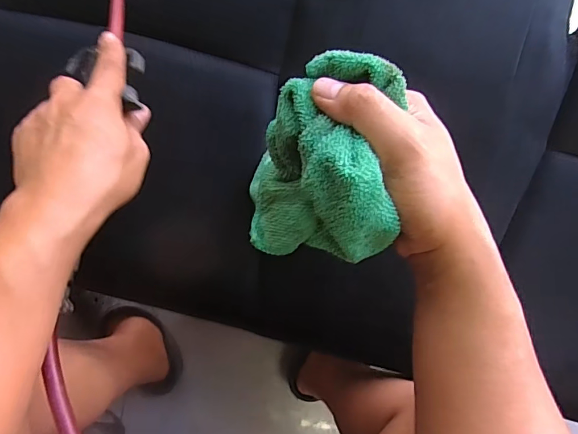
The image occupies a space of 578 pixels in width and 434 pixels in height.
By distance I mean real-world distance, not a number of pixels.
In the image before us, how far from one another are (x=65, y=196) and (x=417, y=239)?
22.5cm

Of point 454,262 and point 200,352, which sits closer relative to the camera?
point 454,262

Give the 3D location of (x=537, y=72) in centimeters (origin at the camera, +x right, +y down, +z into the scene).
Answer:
(23.8, -13.8, 40.8)

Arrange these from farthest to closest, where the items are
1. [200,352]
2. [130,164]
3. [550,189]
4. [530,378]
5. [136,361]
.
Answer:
[200,352] > [136,361] > [550,189] > [130,164] > [530,378]

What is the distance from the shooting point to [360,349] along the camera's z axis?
1.300 feet

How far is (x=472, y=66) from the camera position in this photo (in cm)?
40.5

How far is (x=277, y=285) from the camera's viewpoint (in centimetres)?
43.6

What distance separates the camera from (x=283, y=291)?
435 mm

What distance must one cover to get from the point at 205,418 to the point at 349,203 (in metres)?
0.66

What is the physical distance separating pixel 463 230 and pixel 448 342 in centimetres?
6.7

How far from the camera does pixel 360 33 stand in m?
0.41

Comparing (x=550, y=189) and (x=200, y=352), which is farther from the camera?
(x=200, y=352)

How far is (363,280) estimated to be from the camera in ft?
1.30

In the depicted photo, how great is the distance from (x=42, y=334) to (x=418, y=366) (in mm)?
238

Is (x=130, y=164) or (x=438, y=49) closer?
(x=130, y=164)

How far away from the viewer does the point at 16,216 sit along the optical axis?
0.27m

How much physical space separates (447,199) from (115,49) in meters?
0.30

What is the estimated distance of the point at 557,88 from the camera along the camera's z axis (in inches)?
16.80

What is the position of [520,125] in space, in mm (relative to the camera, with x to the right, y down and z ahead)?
(224, -89, 412)

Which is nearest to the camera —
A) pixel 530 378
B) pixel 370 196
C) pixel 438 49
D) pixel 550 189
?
pixel 370 196

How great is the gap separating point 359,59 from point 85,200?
0.20 m

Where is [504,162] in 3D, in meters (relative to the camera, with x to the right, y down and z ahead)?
(0.215, -0.054, 0.424)

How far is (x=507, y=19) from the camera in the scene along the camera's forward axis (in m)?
0.40
